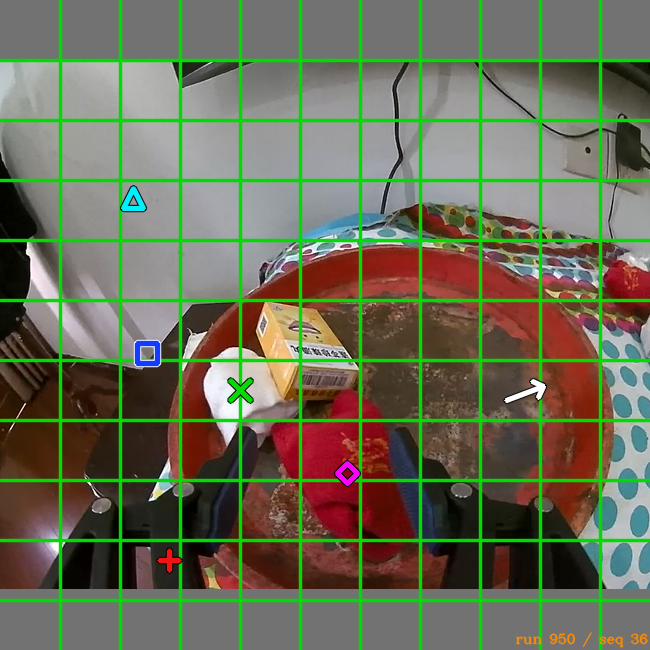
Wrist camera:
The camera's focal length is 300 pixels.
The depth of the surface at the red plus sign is 41 millimeters.
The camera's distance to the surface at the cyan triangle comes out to 525 millimeters.
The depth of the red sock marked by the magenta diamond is 117 millimeters.
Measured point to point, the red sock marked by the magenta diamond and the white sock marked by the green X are 94 millimeters apart.
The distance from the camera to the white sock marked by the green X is 182 millimeters.
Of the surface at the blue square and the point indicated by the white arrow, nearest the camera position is the point indicated by the white arrow.
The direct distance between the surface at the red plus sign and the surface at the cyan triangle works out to 721 millimeters.
